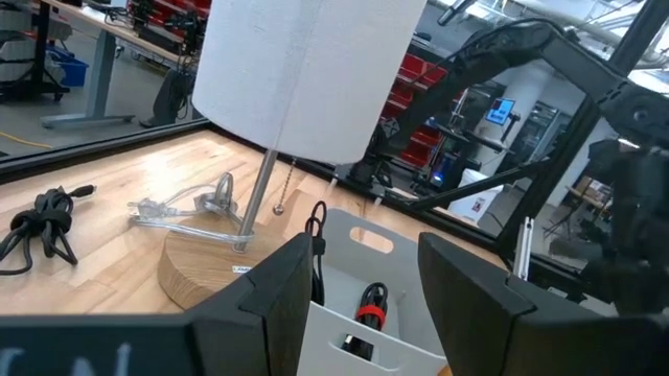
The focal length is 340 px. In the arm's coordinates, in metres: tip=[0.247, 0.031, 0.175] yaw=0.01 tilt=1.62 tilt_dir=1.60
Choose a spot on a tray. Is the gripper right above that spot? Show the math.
Tray: at (365, 251)
Spot straight below the gripper: below the picture
Offset right in the picture: about 0.087 m
Offset up in the picture: about 0.310 m
Picture right, in the arm's axes = (cos(yaw), sin(yaw)) = (cos(0.01), sin(0.01)) = (1.000, 0.010)
Picture up, in the arm's axes = (-sin(yaw), cos(yaw)) = (-0.010, 1.000)
Move = offset right * picture right + offset up * picture up = 0.087 * (1.000, 0.010) + 0.310 * (-0.010, 1.000) = (0.084, 0.311) m
New position = tip + move = (0.247, 0.031) + (0.084, 0.311) = (0.331, 0.342) m
Distance to move = sqrt(0.084^2 + 0.311^2) = 0.322 m
Lined up (within 0.02 m)? 0.322 >= 0.02, so no
